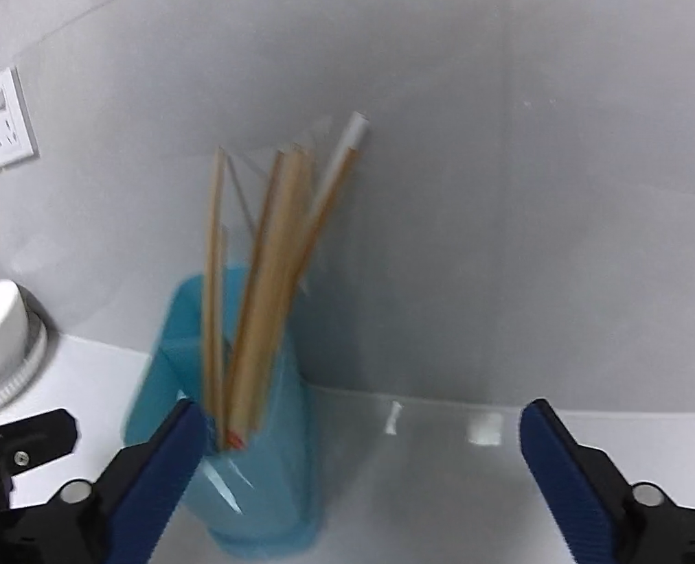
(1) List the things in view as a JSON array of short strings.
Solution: ["blue container", "chopsticks", "gripper fingers", "grey wall", "wall socket", "white surface", "white round object"]
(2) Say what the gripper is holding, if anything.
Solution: Nothing; its jaws are open
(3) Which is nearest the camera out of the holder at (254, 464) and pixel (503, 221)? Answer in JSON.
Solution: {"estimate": "holder at (254, 464)"}
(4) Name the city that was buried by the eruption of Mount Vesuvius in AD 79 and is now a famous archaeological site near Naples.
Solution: The city was Pompeii.
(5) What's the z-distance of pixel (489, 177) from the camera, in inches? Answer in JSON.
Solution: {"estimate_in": 8.7}
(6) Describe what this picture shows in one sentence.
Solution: An open gripper faces a blue container of chopsticks standing on a white surface against a grey wall, with part of a wall socket and a white round object at the left edge.
